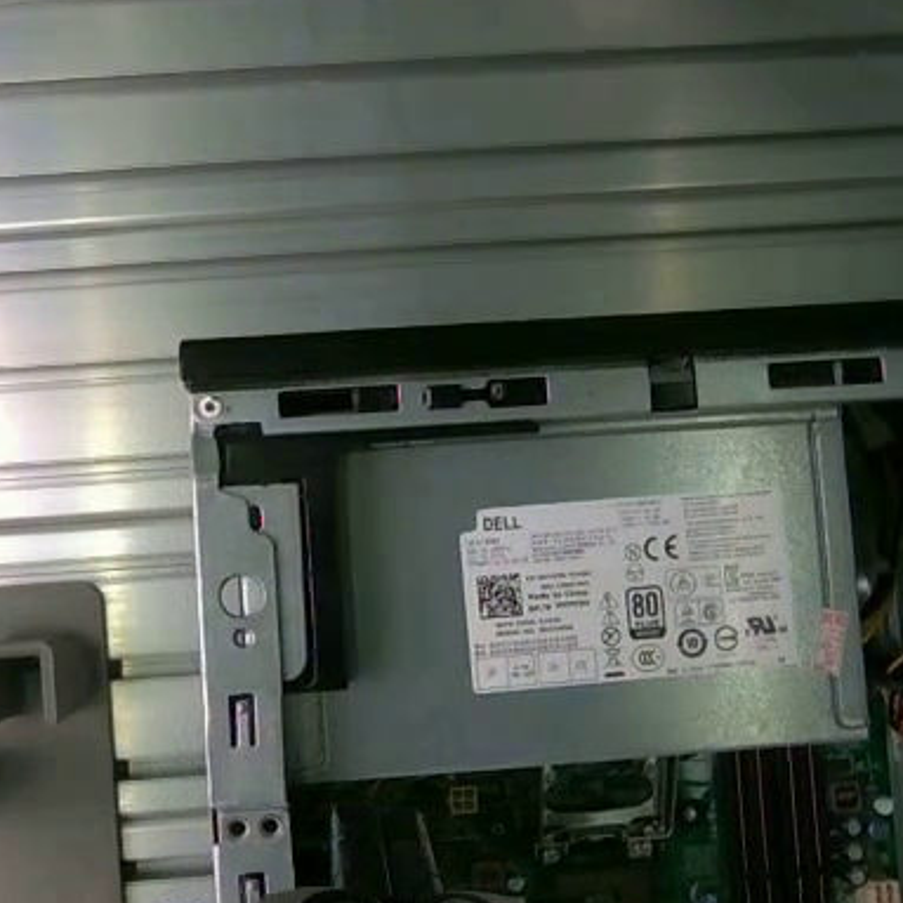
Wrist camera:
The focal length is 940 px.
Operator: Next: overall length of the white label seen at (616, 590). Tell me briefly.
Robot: Maybe 77 mm.
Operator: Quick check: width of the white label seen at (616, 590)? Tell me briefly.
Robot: roughly 41 mm
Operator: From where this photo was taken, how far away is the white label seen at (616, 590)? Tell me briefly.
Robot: Its depth is about 218 mm.
